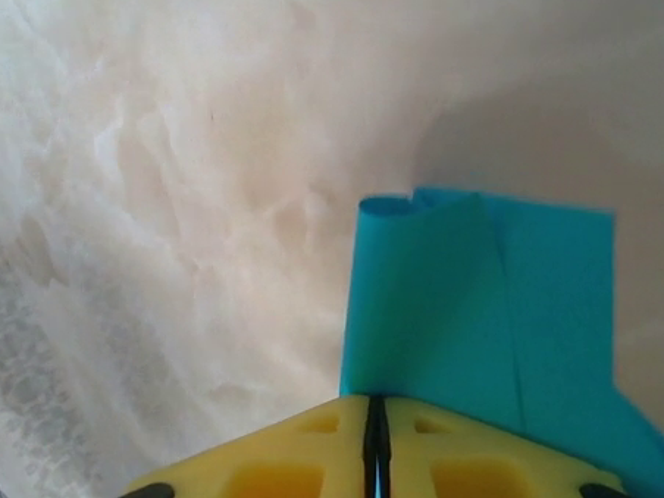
1. End effector frame, image vertical: up or down toward the paper @ 482,312?
[A] up
[B] down
[A] up
2. Which way should I jog the tool to line it up with the paper @ 482,312, left or right?
[A] left
[B] right
[B] right
